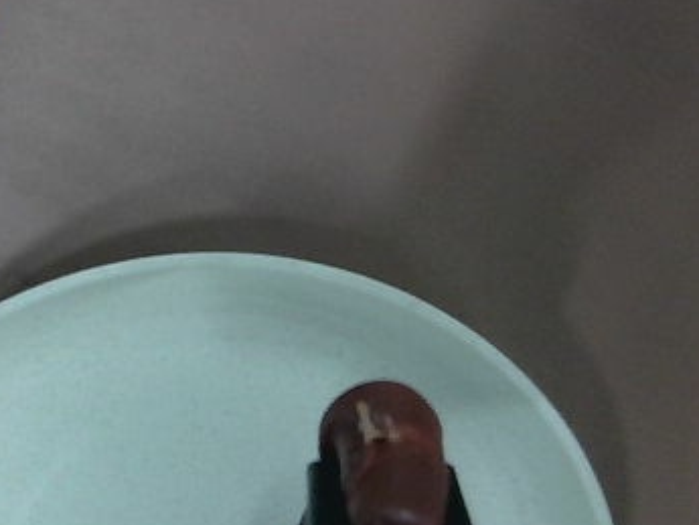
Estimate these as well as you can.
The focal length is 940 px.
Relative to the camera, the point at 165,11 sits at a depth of 0.211 m.
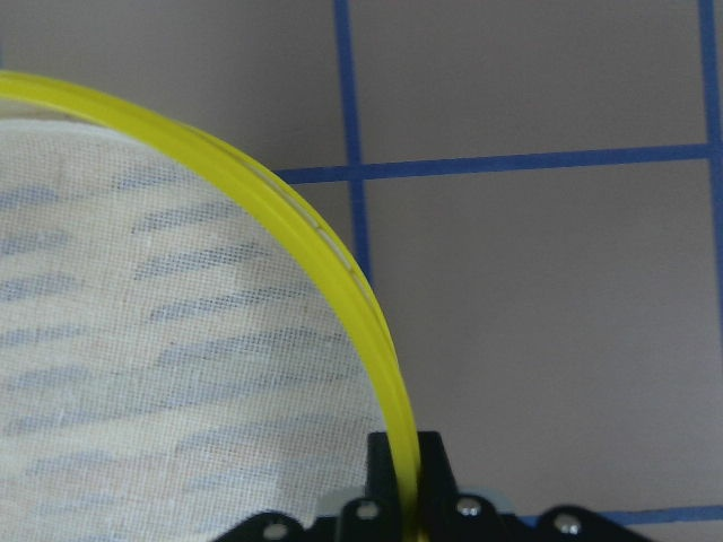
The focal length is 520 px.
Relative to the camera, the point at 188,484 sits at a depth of 0.161 m.
